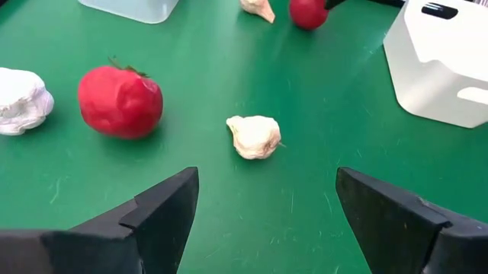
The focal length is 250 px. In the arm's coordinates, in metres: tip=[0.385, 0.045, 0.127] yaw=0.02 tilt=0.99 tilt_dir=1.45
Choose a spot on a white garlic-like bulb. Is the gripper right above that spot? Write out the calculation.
White garlic-like bulb: pixel (255, 129)
Spot straight below the gripper: (228, 247)
Error right in the picture ≈ 0.015 m
Error up in the picture ≈ 0.095 m
Picture right, in the arm's axes = (cos(yaw), sin(yaw)) = (cos(0.02), sin(0.02)) = (1.000, 0.020)
Picture up, in the arm's axes = (-sin(yaw), cos(yaw)) = (-0.020, 1.000)
Move = error right × picture right + error up × picture up = 0.015 × (1.000, 0.020) + 0.095 × (-0.020, 1.000) = (0.013, 0.095) m
New position = tip + move = (0.385, 0.045) + (0.013, 0.095) = (0.398, 0.140) m
Length of the move = √(0.013² + 0.095²) = 0.096 m
Lined up (within 0.02 m)? 0.096 ≥ 0.02, so no
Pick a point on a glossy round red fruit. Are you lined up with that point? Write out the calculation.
Glossy round red fruit: pixel (119, 95)
Spot straight below the gripper: (228, 247)
Error right in the picture ≈ -0.102 m
Error up in the picture ≈ 0.096 m
Picture right, in the arm's axes = (cos(yaw), sin(yaw)) = (cos(0.02), sin(0.02)) = (1.000, 0.020)
Picture up, in the arm's axes = (-sin(yaw), cos(yaw)) = (-0.020, 1.000)
Move = error right × picture right + error up × picture up = -0.102 × (1.000, 0.020) + 0.096 × (-0.020, 1.000) = (-0.104, 0.094) m
New position = tip + move = (0.385, 0.045) + (-0.104, 0.094) = (0.281, 0.139) m
Length of the move = √((-0.104)² + 0.094²) = 0.140 m
Lined up (within 0.02 m)? 0.140 ≥ 0.02, so no
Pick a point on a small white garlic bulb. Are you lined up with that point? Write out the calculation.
Small white garlic bulb: pixel (261, 11)
Spot straight below the gripper: (228, 247)
Error right in the picture ≈ 0.033 m
Error up in the picture ≈ 0.343 m
Picture right, in the arm's axes = (cos(yaw), sin(yaw)) = (cos(0.02), sin(0.02)) = (1.000, 0.020)
Picture up, in the arm's axes = (-sin(yaw), cos(yaw)) = (-0.020, 1.000)
Move = error right × picture right + error up × picture up = 0.033 × (1.000, 0.020) + 0.343 × (-0.020, 1.000) = (0.026, 0.344) m
New position = tip + move = (0.385, 0.045) + (0.026, 0.344) = (0.411, 0.389) m
Length of the move = √(0.026² + 0.344²) = 0.345 m
Lined up (within 0.02 m)? 0.345 ≥ 0.02, so no
